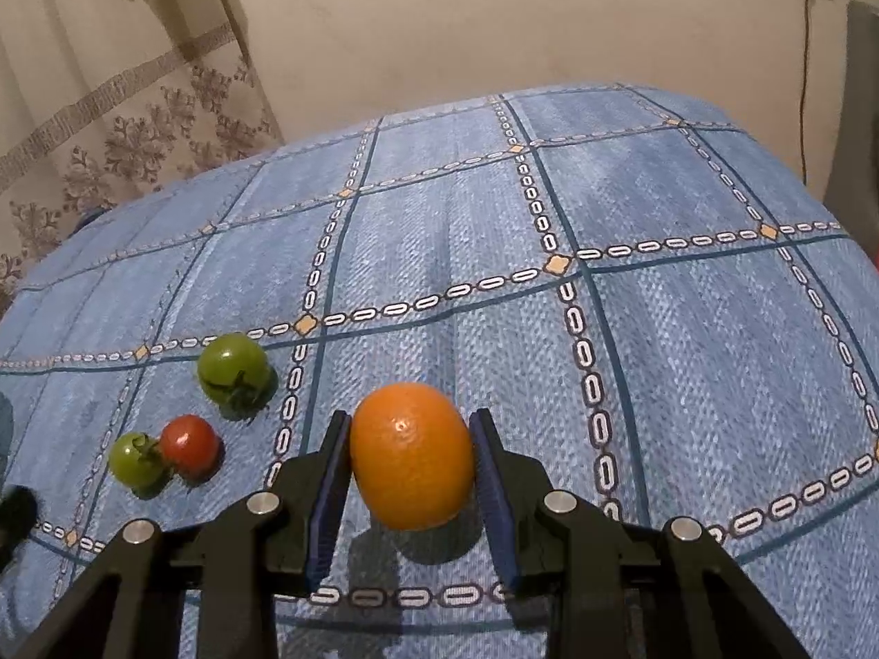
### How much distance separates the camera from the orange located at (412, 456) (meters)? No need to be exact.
0.10

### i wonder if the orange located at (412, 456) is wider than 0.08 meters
no

